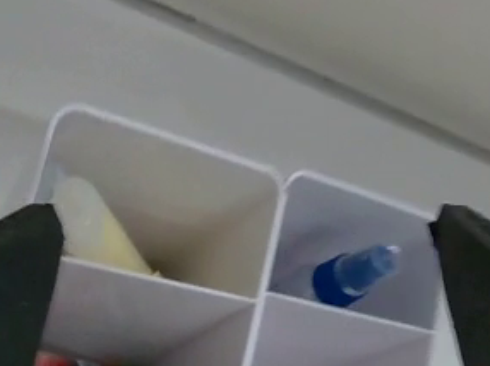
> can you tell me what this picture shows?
it's a view past two dark gripper fingers into a white bin split into compartments, with a few small items inside.
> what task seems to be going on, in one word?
sorting
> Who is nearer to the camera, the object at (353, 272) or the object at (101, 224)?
the object at (101, 224)
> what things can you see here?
there's a white divided bin, a blue object, a pale yellowish-white object, a bit of something red and two dark gripper fingers.
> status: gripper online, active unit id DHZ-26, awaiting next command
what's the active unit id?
the active unit id is DHZ-26.
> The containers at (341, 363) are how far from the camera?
34.1 cm
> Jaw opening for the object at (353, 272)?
1.9 cm
